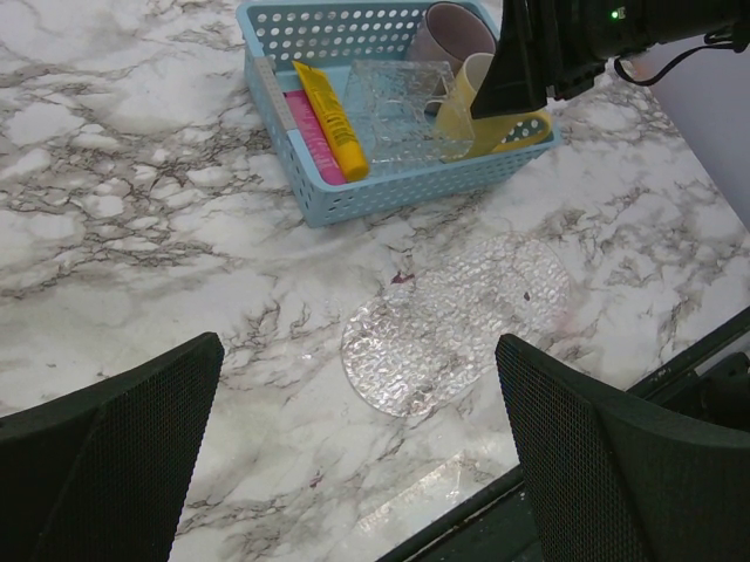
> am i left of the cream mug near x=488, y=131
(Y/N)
Y
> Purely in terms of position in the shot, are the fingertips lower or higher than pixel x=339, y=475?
Higher
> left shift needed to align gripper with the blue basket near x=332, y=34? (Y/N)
Y
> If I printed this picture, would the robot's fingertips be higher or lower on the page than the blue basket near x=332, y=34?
Lower
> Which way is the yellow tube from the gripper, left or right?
Left
